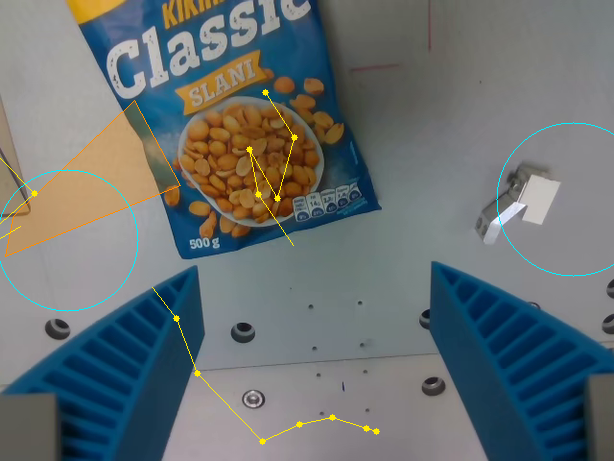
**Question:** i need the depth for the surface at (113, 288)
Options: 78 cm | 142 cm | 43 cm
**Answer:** 43 cm

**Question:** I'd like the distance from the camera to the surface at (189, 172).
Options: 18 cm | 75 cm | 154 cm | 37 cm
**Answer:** 37 cm

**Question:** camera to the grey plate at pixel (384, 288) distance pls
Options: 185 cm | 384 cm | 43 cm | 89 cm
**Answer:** 43 cm

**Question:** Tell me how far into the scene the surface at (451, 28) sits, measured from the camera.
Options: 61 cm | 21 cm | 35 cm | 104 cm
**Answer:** 35 cm

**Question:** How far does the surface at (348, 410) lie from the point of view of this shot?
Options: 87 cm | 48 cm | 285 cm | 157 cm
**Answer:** 48 cm

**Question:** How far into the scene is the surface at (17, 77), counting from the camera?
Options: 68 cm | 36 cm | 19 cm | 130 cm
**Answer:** 36 cm

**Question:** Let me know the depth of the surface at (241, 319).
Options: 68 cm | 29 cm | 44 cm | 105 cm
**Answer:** 44 cm

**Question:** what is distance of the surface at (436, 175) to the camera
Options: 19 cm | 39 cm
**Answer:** 39 cm

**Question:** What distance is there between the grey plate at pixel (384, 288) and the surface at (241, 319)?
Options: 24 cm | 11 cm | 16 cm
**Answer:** 11 cm

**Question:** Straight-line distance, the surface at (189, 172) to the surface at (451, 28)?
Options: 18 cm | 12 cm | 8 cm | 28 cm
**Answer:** 18 cm

